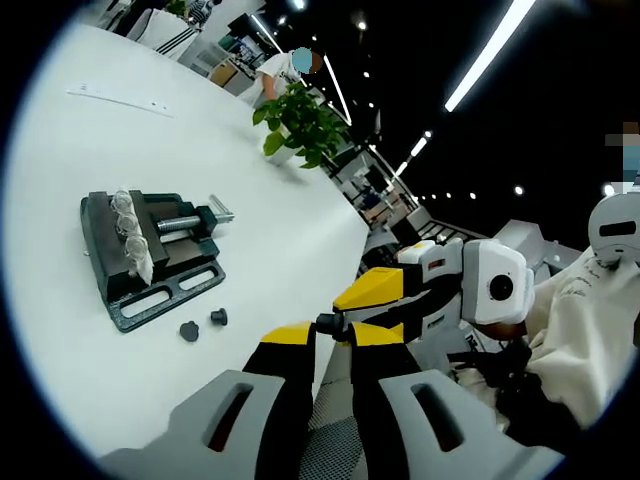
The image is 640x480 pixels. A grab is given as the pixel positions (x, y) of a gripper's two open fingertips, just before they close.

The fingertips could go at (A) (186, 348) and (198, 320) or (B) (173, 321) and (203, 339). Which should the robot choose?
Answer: A

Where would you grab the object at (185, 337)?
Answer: [[181, 345], [196, 319]]

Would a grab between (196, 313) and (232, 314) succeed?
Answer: Yes

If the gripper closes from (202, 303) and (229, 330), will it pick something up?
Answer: No

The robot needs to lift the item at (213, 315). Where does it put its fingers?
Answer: [[200, 323], [230, 313]]

